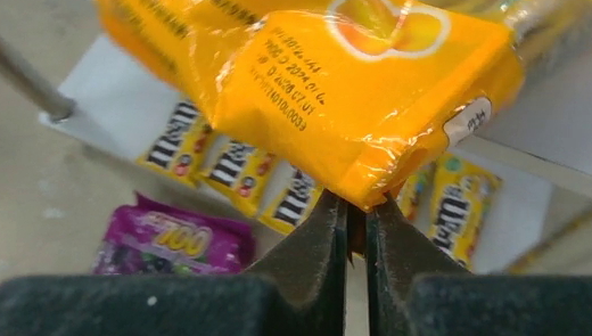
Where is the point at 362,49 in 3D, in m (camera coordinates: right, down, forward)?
(0.016, -0.028, 0.113)

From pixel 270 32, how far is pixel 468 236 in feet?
1.111

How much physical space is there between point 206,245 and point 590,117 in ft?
1.226

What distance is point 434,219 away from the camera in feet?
1.377

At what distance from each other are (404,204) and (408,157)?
33.6 centimetres

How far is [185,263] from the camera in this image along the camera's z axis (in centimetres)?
47.2

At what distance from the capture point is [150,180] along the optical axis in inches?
22.33

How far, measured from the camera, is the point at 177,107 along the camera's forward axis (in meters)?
0.493

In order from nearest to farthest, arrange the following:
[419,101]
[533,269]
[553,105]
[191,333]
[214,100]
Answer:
[191,333], [419,101], [214,100], [553,105], [533,269]

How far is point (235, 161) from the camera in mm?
463

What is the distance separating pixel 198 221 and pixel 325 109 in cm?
40.2

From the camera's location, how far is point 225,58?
125 mm

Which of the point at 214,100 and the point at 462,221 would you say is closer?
the point at 214,100

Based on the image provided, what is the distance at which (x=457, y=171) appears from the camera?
0.432 m

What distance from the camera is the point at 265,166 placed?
0.466 metres

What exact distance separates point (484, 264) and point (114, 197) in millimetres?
389

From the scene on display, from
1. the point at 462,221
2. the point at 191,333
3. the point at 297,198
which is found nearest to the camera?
the point at 191,333

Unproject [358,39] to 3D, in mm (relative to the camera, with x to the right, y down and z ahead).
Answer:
(15, -30, 114)

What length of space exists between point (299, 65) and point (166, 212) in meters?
0.410

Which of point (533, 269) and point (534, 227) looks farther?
point (534, 227)

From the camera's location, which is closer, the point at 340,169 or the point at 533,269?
the point at 340,169

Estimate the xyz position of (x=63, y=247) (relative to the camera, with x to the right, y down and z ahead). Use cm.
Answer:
(-23.8, 8.1, 55.1)

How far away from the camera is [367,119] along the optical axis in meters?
0.104
